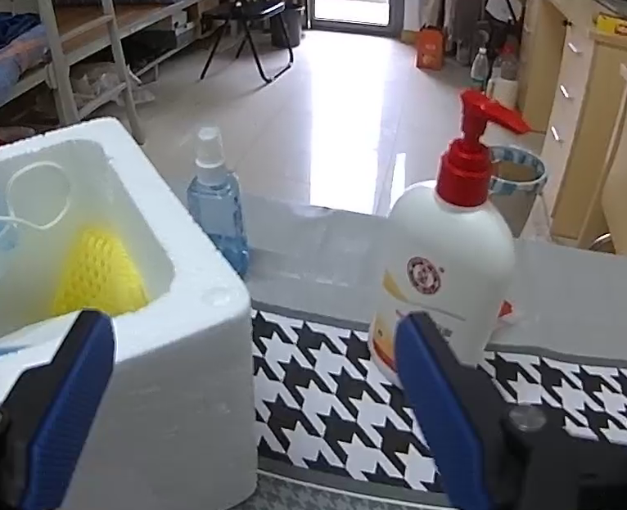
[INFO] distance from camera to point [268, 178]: 1896 mm
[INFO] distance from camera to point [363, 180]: 1912 mm
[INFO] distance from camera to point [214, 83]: 2623 mm
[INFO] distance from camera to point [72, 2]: 2492 mm
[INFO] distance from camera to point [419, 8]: 3169 mm
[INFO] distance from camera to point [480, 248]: 236 mm
